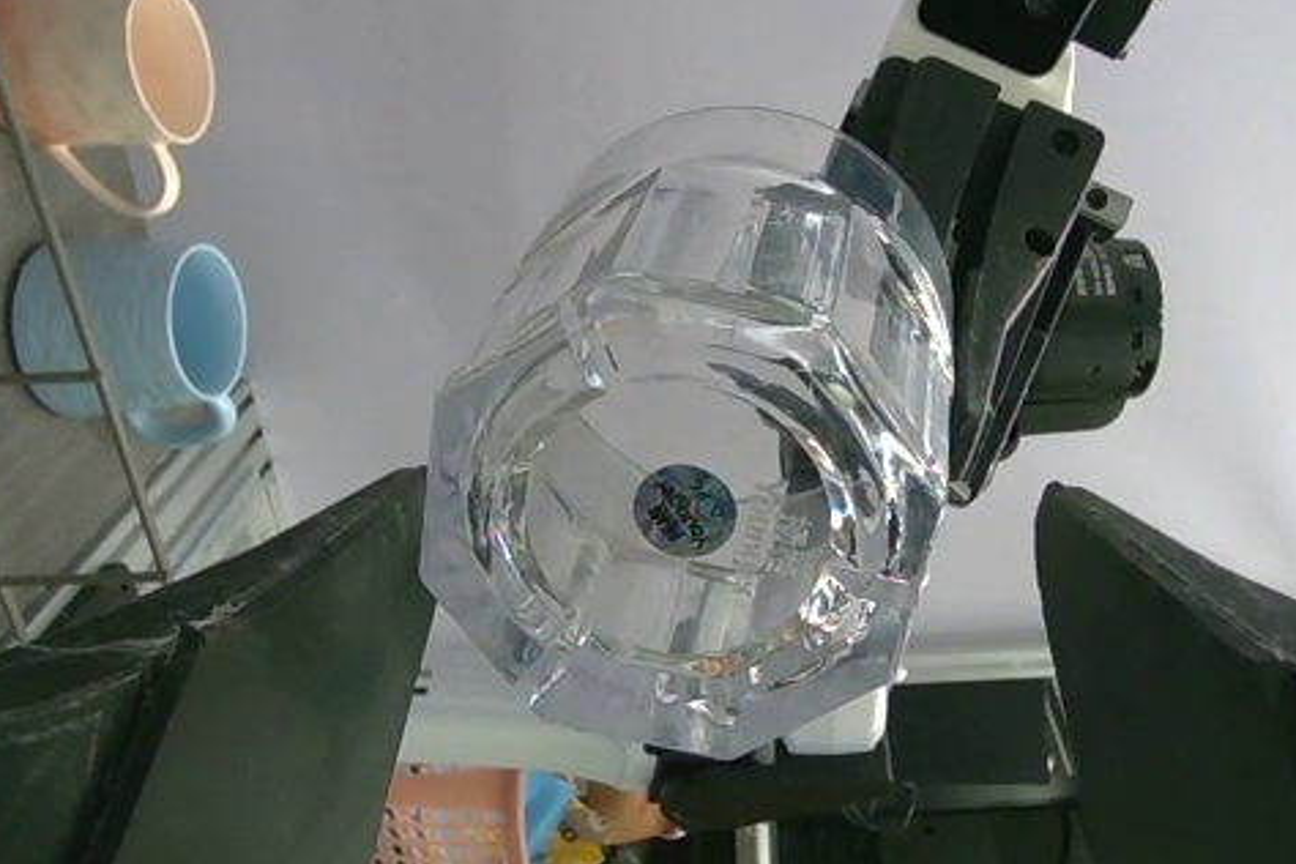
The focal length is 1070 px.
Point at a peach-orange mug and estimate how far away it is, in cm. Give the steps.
Location: (108, 64)
Opposite edges: (20, 116), (213, 68)
Apparent size = √((213 - 20)² + (116 - 68)²) = 199 px
True size ≈ 10.3 cm
Depth = focal length × true size / apparent size = 1070 × 10.3 / 199 = 55.4 cm
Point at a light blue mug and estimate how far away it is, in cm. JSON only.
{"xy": [168, 315], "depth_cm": 57.5}
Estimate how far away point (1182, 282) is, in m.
0.82
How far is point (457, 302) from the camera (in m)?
0.82
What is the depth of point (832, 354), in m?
0.12
